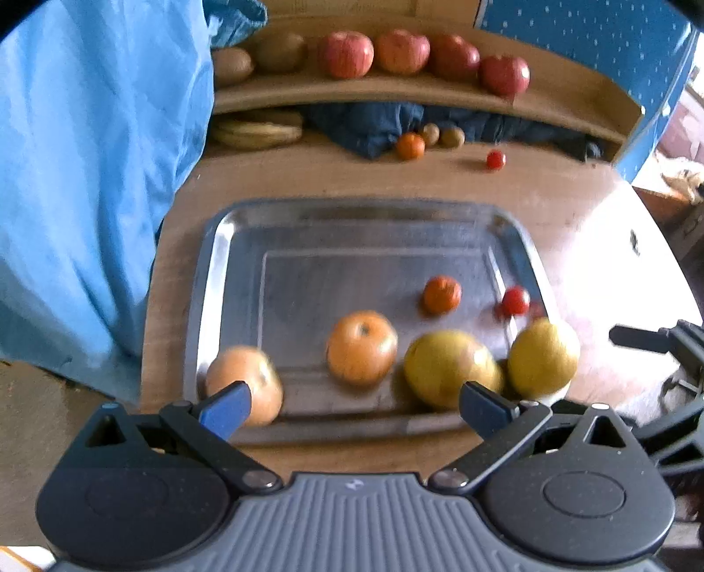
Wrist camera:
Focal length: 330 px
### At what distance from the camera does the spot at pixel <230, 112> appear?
0.312 m.

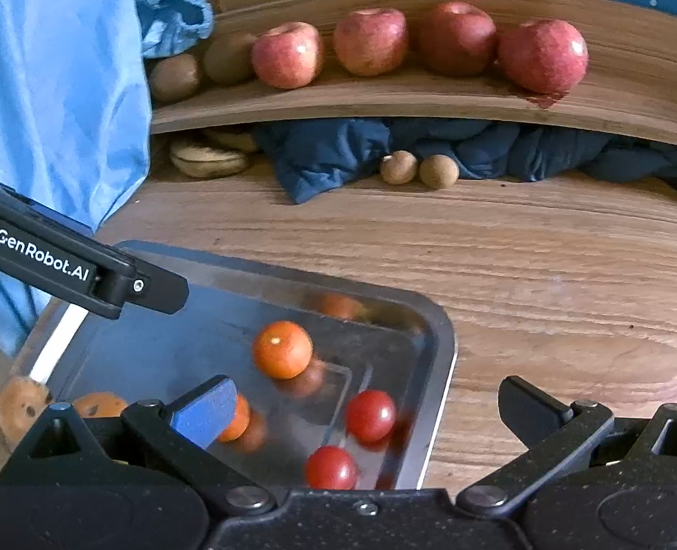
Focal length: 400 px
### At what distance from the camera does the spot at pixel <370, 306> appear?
0.237 m.

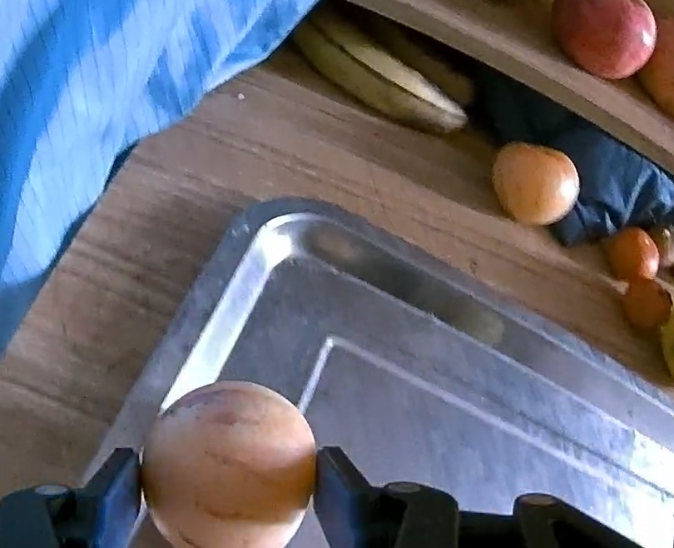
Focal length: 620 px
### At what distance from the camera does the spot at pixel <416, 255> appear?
0.268 m.

